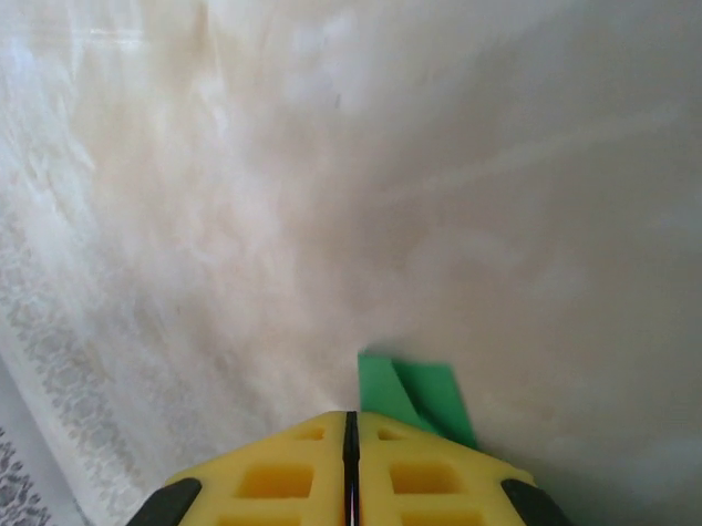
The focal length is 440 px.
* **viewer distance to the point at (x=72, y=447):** 462 millimeters
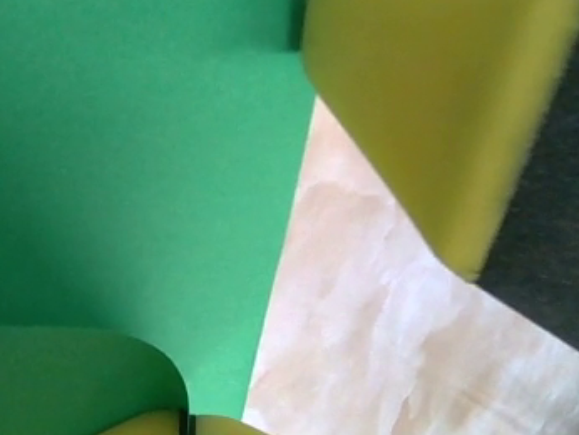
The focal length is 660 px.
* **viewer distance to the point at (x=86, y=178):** 76 millimeters
